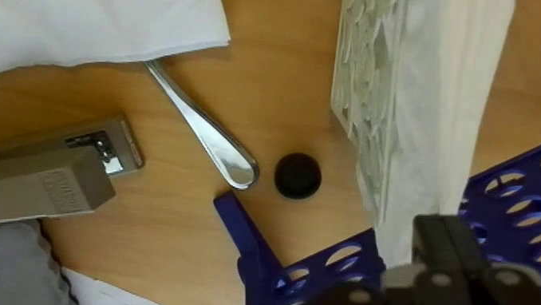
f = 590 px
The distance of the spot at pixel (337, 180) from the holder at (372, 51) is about 0.159 m.
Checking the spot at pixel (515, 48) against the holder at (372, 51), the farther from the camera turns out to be the spot at pixel (515, 48).
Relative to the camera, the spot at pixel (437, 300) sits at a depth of 0.115 m.
